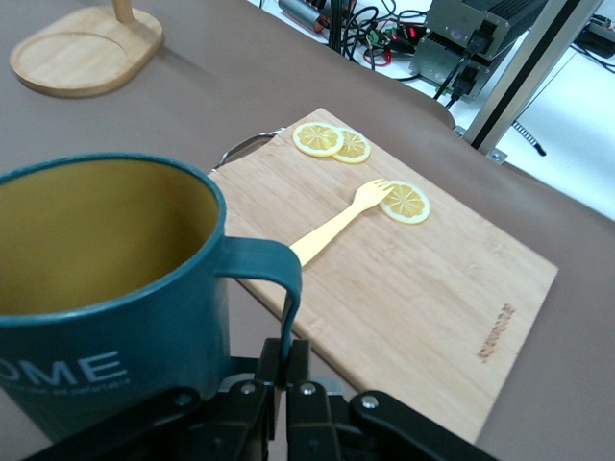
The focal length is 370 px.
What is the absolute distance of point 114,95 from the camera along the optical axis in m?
0.451

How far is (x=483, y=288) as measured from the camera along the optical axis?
354 millimetres

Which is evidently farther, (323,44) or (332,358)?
(323,44)

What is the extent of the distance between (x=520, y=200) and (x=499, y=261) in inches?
4.44

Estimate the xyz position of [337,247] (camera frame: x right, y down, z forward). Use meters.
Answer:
(0.026, 0.012, 0.353)

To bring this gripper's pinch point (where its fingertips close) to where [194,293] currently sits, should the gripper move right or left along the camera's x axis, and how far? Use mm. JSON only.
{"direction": "left", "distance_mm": 21}

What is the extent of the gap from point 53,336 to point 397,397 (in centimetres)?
25.8

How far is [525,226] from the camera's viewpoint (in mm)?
420

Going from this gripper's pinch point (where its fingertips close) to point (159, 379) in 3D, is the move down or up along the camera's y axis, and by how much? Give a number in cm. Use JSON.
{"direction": "up", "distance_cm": 2.1}

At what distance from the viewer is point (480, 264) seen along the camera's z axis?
1.218 feet

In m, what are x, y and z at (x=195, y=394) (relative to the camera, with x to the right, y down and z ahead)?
(-0.035, 0.049, 0.113)

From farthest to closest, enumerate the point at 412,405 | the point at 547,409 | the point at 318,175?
1. the point at 318,175
2. the point at 547,409
3. the point at 412,405

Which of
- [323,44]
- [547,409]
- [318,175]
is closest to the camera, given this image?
[547,409]

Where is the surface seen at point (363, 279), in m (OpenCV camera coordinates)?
(0.048, 0.040, 0.338)

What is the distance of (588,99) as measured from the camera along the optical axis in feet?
2.228

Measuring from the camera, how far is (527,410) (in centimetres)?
30.2

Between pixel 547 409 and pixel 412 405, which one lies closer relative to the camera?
pixel 412 405

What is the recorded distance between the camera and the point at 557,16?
1.163ft

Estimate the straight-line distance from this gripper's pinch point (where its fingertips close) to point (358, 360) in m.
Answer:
0.143

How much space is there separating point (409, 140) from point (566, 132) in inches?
12.35

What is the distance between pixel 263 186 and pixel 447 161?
234 mm

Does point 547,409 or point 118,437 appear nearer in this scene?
point 118,437

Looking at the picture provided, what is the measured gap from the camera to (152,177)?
13.1cm

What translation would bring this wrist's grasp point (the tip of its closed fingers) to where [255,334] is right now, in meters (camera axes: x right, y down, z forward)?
(-0.036, 0.021, 0.144)

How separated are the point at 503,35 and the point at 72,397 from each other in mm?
625

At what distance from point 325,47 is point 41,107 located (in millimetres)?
406

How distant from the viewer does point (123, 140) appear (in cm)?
41.0
